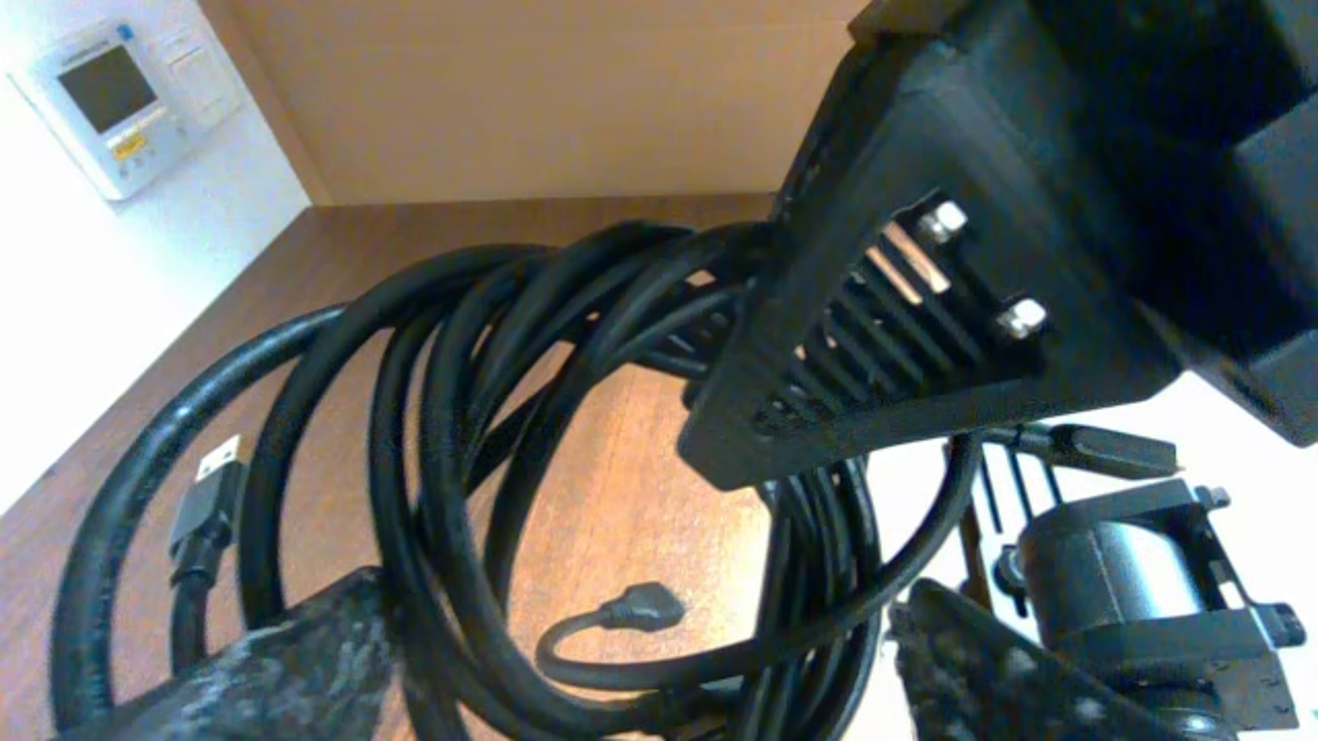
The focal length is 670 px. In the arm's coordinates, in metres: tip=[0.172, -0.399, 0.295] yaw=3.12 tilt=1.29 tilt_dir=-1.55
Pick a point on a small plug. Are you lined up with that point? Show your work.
Small plug: at (643, 606)
Where the gripper would land if it went straight down: (688, 717)
Offset right in the picture ≈ -0.057 m
Offset up in the picture ≈ 0.163 m
Picture right, in the arm's axes = (cos(yaw), sin(yaw)) = (cos(3.12), sin(3.12)) = (-1.000, 0.022)
Picture up, in the arm's axes = (-sin(yaw), cos(yaw)) = (-0.022, -1.000)
Move = offset right × picture right + offset up × picture up = -0.057 × (-1.000, 0.022) + 0.163 × (-0.022, -1.000) = (0.053, -0.164) m
New position = tip + move = (0.172, -0.399) + (0.053, -0.164) = (0.225, -0.563) m
Length of the move = √(0.053² + (-0.164)²) = 0.172 m
Lined up (within 0.02 m)? 0.172 ≥ 0.02, so no
